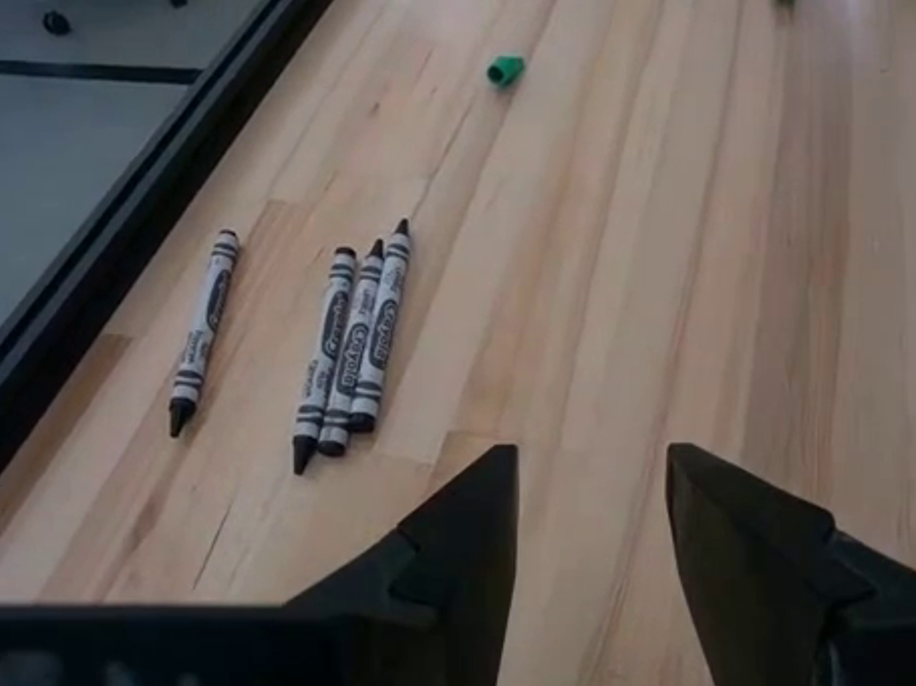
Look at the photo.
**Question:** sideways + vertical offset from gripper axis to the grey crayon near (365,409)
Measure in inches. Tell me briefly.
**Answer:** You'd move 2.7 inches left and 1.2 inches down.

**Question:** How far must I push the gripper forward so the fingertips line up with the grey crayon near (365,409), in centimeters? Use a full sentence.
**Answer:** The along-axis distance from the fingertips to the grey crayon near (365,409) works out to 9.8 centimeters.

